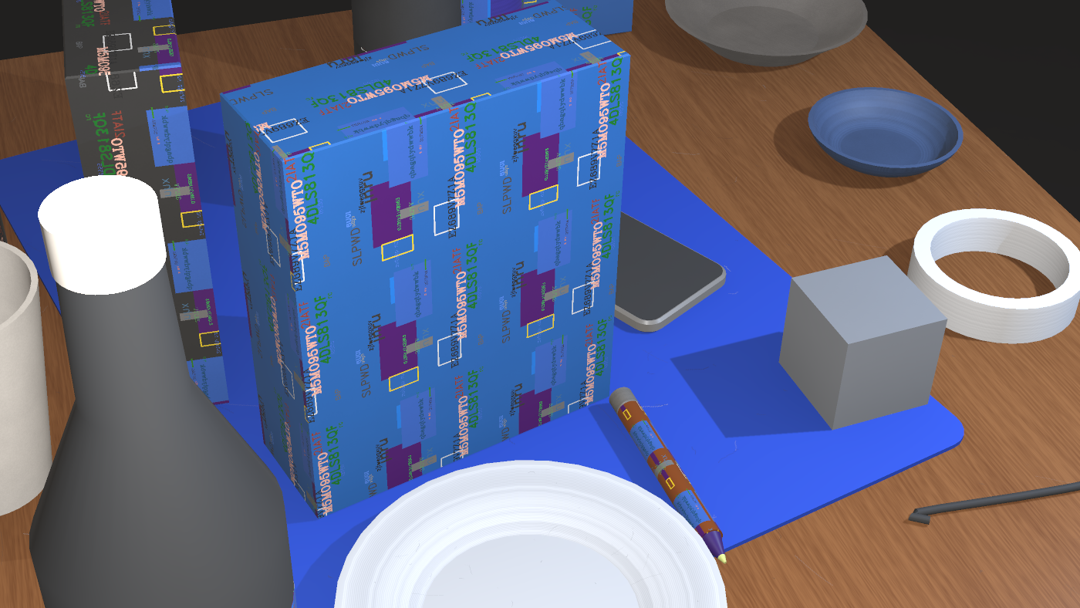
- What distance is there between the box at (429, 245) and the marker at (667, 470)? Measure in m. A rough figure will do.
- The box at (429, 245) and the marker at (667, 470) are 0.17 metres apart.
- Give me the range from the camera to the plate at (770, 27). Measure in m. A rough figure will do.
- By my estimate, the plate at (770, 27) is 1.11 metres from the camera.
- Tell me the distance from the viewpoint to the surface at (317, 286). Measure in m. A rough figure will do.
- The surface at (317, 286) is at a depth of 0.64 metres.
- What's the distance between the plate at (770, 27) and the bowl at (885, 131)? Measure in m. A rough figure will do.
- The distance separating the plate at (770, 27) and the bowl at (885, 131) is roughly 0.15 metres.
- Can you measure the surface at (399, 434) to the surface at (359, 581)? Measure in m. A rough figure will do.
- The straight-line distance between the surface at (399, 434) and the surface at (359, 581) is 0.08 metres.
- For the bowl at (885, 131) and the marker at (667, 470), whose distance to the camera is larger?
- Between the bowl at (885, 131) and the marker at (667, 470), the one lying at greater depth is the bowl.
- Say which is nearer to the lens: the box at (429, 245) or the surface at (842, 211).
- Depth-wise, of the box at (429, 245) and the surface at (842, 211), the nearer is the box at (429, 245).
